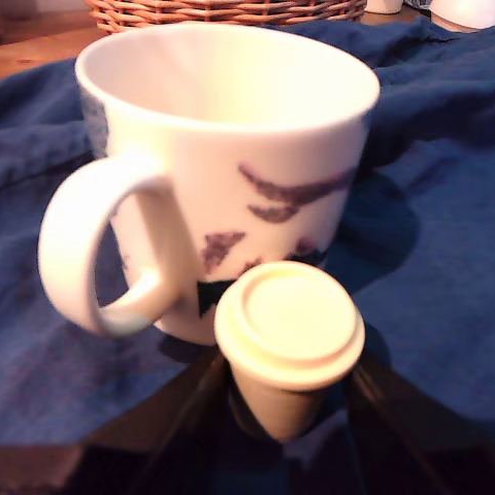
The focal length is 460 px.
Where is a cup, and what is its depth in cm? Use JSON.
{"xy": [232, 165], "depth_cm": 10.4}
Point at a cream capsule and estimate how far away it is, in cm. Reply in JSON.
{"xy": [289, 327], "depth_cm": 10.3}
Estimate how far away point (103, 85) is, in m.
0.127
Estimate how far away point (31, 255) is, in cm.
16.4
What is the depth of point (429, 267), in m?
0.187
